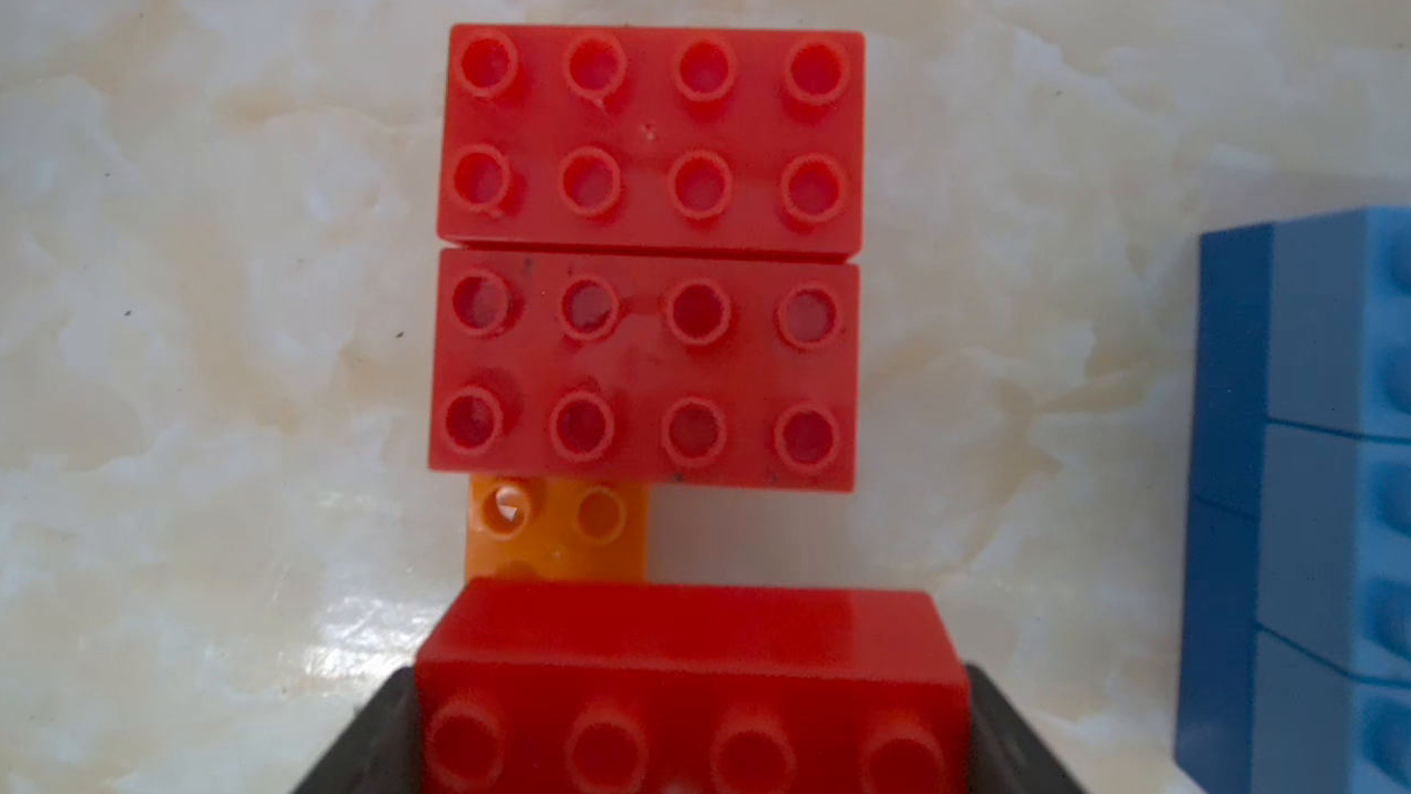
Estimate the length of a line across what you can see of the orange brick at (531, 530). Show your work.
Real size ~ 3.0 cm
Edges: (467, 528), (647, 535)
Size in the image = sqrt((647 - 467)**2 + (535 - 528)**2) = 180 px
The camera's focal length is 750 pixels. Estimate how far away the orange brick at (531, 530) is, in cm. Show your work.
Distance = focal length * real size / size in the image = 750 * 3.0 / 180 = 12.5 cm
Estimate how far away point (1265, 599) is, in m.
0.12
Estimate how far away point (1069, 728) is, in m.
0.14
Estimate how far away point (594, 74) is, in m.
0.11
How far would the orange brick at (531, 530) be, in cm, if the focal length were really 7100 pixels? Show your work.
Distance = focal length * real size / size in the image = 7100 * 3.0 / 180 = 118.3 cm
